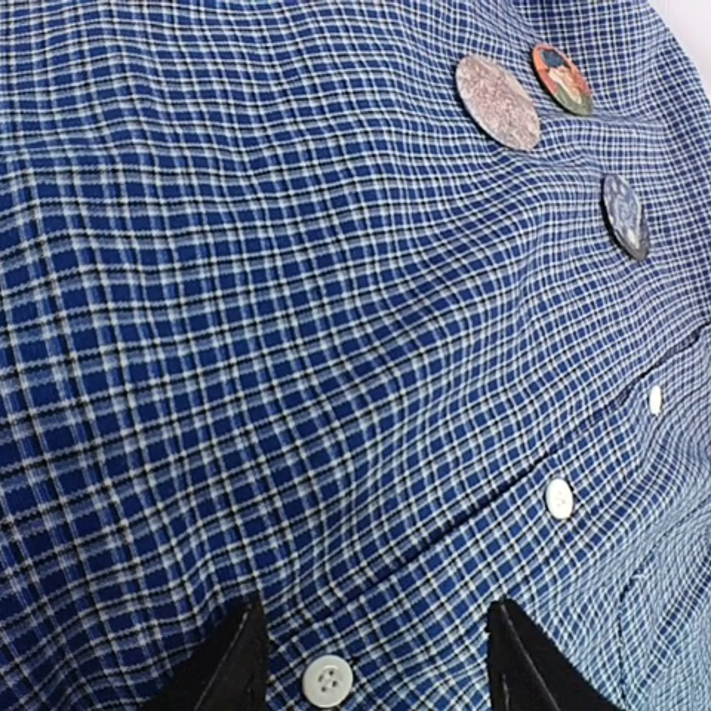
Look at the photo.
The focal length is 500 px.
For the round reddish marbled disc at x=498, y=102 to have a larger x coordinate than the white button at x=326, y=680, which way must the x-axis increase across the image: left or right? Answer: Right
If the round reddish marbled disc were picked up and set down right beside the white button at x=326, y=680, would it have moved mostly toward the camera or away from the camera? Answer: Toward the camera
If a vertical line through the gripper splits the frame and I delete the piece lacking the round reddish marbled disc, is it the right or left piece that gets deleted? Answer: Left
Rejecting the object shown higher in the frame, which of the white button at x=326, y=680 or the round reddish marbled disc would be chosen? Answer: The white button
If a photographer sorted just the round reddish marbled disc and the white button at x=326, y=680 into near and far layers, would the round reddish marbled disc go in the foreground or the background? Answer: The background
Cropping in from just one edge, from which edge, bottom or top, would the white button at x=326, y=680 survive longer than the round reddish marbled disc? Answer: Top
